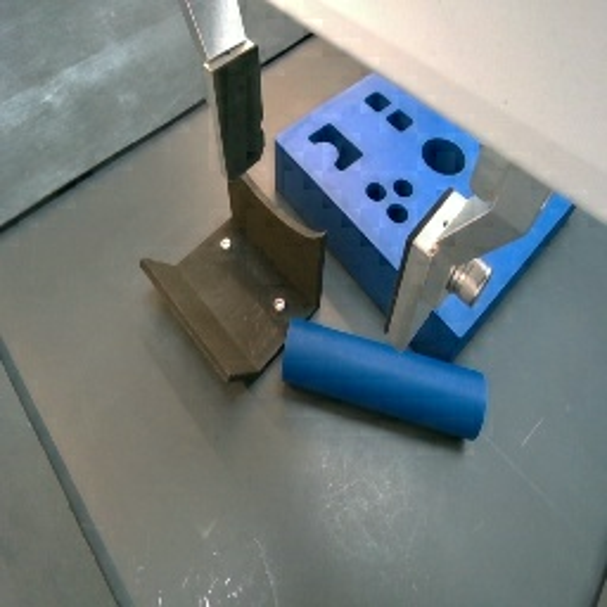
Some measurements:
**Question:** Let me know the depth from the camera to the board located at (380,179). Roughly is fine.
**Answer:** 349 mm

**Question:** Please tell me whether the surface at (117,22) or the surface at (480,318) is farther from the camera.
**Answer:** the surface at (117,22)

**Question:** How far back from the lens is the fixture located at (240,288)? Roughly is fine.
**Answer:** 341 mm

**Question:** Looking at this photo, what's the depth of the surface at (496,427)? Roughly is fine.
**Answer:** 296 mm

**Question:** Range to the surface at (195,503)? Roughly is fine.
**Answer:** 264 mm

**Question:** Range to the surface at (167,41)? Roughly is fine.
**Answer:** 446 mm

